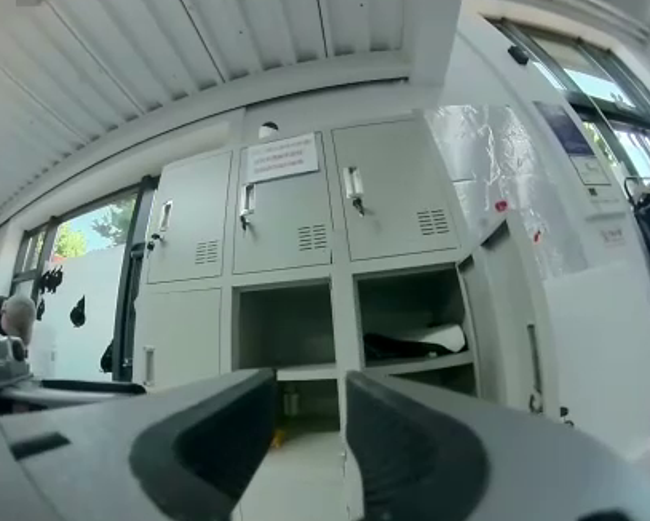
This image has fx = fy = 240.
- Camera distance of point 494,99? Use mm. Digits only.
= 1210
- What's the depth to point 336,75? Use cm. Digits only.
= 127.7
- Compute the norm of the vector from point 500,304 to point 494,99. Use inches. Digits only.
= 63.7
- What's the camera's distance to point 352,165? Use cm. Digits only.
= 62.4
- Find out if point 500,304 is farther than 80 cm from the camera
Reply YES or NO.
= NO
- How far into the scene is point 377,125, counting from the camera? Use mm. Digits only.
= 659
